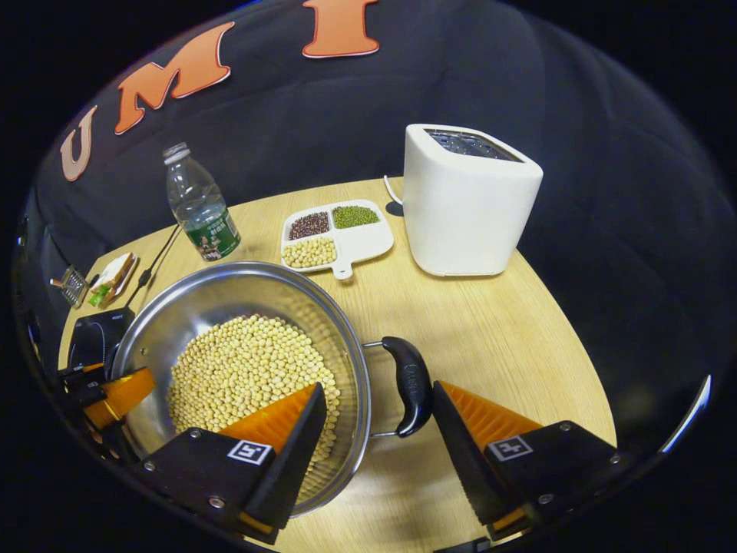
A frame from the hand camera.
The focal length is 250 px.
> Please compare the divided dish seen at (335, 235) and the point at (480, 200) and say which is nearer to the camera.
point at (480, 200)
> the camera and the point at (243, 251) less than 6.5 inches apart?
nope
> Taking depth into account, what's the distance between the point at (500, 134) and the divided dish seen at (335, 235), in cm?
55.8
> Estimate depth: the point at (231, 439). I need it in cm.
6.3
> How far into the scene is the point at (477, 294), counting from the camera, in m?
0.258
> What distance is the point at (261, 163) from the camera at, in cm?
48.1
